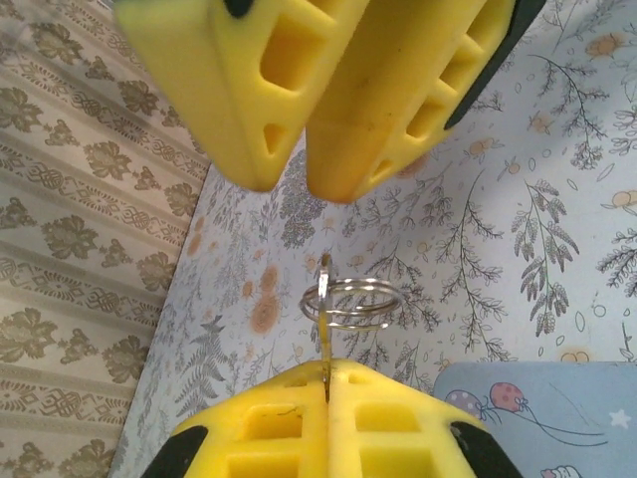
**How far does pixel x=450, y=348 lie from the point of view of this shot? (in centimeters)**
26.0 centimeters

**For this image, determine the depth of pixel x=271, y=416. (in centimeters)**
7.3 centimeters

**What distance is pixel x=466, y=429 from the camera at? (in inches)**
2.4 inches

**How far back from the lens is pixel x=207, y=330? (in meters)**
0.490 meters

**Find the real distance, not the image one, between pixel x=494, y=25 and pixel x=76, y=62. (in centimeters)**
72.6 centimeters

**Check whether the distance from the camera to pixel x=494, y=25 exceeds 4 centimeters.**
Yes

